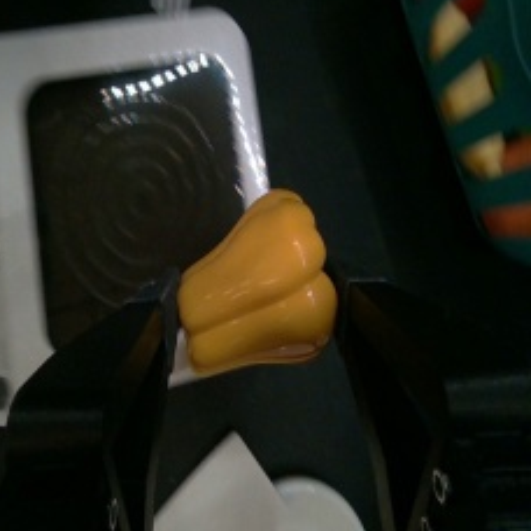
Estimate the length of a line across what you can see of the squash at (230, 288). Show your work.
Physical size ≈ 4.9 cm
Endpoints: (178, 300), (323, 267)
Size in the image = sqrt((323 - 178)^2 + (300 - 267)^2) = 149 px
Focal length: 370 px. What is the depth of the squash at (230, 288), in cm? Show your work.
Distance = focal length * physical size / size in the image = 370 * 4.9 / 149 = 12.2 cm
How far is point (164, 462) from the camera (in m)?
0.205
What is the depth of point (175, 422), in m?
0.208
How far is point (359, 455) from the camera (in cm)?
22.4
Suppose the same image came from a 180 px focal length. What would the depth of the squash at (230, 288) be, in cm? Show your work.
Distance = focal length * physical size / size in the image = 180 * 4.9 / 149 = 5.9 cm
